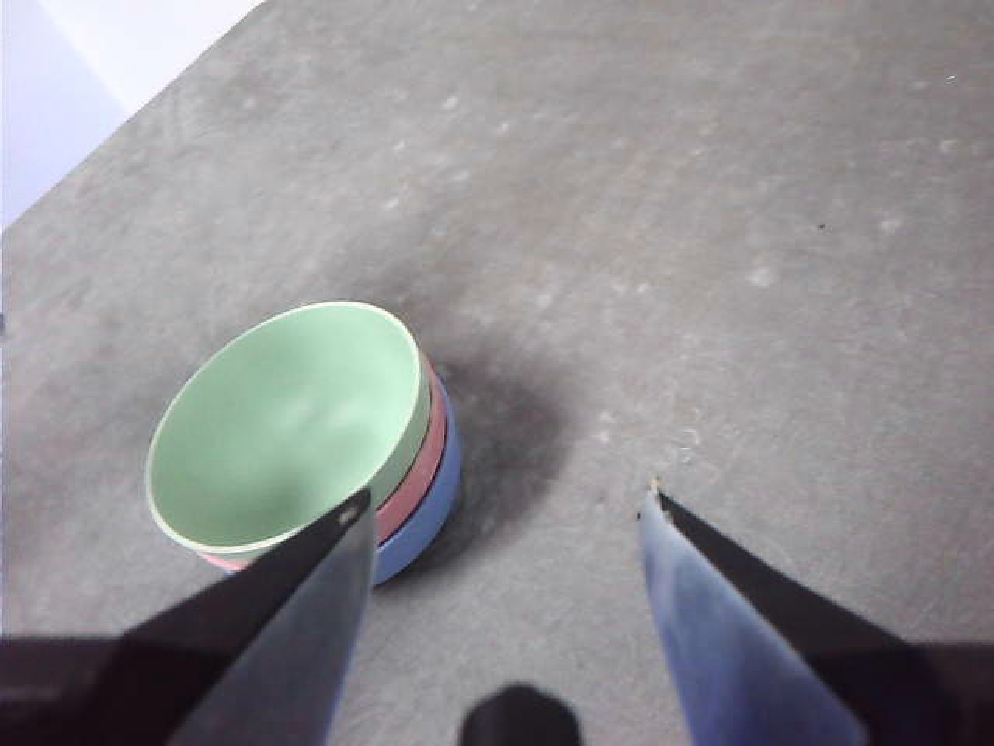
(1) Should the TCP slide left or right to align with the green bowl located at (305, 412)? Answer in a sentence.
Solution: To center on the green bowl located at (305, 412), the arm must translate left.
(2) Could you estimate how far the blue bowl located at (426, 521) is from the fingertips of the gripper? Answer in a sentence.
Solution: Right now, the blue bowl located at (426, 521) is 23.1 centimetres from the gripper tips.
(3) What is the depth gap between the gripper fingertips and the green bowl located at (305, 412), along the approach direction only? Answer in a sentence.
Solution: The axial distance from the jaws to the green bowl located at (305, 412) is 27.0 centimetres.
